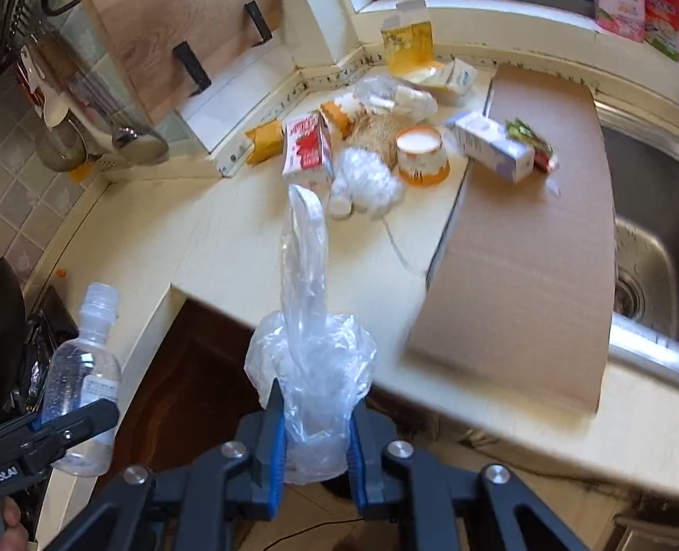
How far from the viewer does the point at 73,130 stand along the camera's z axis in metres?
0.397

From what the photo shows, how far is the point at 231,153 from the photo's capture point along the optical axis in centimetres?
46.2

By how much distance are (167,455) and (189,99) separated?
58.8cm

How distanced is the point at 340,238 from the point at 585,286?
0.238m

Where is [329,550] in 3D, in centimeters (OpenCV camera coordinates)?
(-1.1, 83.2, 72.1)

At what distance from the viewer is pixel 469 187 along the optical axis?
0.301m

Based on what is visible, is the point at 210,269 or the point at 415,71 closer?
the point at 210,269

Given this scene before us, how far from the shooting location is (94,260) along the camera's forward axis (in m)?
0.509

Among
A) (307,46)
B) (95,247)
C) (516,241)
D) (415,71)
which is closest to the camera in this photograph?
(516,241)

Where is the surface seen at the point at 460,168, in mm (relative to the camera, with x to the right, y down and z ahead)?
(135, -120, 330)

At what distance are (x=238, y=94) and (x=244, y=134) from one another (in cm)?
7.3

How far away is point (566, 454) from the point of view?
165 millimetres

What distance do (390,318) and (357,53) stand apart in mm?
528

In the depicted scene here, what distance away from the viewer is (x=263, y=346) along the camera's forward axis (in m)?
0.128

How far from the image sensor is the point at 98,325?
0.168 metres

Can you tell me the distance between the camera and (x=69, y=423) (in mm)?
114

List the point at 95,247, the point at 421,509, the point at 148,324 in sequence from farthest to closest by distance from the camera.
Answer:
1. the point at 95,247
2. the point at 148,324
3. the point at 421,509

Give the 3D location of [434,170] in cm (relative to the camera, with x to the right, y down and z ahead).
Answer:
(9.9, -10.9, 31.4)

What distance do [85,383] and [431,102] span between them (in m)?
0.417

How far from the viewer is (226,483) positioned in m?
0.060

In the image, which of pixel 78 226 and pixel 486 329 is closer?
pixel 486 329

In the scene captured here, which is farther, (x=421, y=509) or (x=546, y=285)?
(x=546, y=285)
